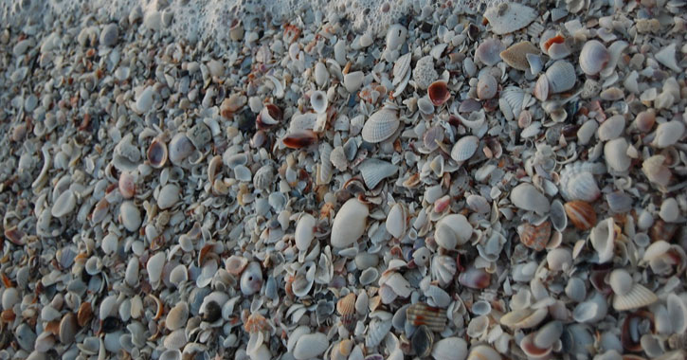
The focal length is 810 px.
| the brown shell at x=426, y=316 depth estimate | 46.9cm. |
